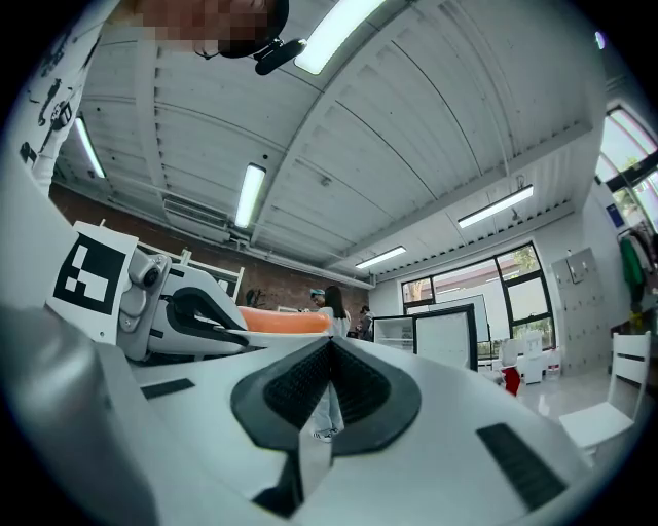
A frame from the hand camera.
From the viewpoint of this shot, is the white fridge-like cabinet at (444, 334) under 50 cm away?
no
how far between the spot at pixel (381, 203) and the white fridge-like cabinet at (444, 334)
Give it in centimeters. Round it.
~193 cm
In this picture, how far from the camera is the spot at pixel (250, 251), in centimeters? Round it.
Depth: 300 cm.
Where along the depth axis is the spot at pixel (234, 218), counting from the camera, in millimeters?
The camera is 2512 mm from the spot at pixel (234, 218).
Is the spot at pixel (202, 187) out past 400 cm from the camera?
no
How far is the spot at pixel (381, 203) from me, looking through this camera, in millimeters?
2166 mm or so.
